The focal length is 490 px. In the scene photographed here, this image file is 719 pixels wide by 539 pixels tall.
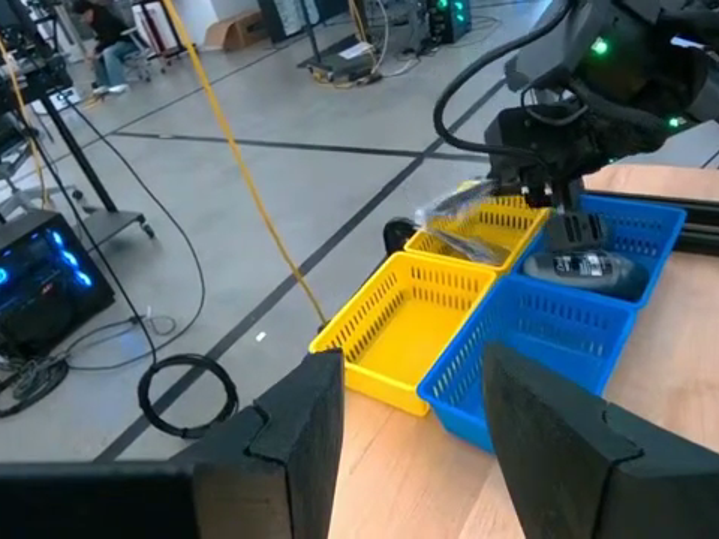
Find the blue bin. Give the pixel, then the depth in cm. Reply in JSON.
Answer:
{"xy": [539, 337], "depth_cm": 43.4}

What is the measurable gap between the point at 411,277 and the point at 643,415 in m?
0.24

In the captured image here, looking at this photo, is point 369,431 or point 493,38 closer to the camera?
point 369,431

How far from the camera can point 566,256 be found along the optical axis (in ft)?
1.42

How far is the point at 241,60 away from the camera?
5.65m

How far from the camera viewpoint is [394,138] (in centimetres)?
299.3

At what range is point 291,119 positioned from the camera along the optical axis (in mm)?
3719

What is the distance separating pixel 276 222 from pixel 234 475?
97.45 inches

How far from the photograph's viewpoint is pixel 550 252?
43.7cm

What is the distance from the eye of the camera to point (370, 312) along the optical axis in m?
0.47

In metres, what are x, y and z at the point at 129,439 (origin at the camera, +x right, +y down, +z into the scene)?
(-0.736, 0.545, 1.545)

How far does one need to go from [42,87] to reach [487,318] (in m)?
2.34

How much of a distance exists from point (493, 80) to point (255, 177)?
1.83 m

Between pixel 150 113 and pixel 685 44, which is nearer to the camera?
pixel 685 44

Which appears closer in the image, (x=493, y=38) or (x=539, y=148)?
(x=539, y=148)

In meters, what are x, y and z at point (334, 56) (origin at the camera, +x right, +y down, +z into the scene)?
(-0.223, -1.934, 4.407)

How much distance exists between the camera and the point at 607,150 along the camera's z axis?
35.2 cm

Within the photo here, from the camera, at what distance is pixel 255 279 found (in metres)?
2.12
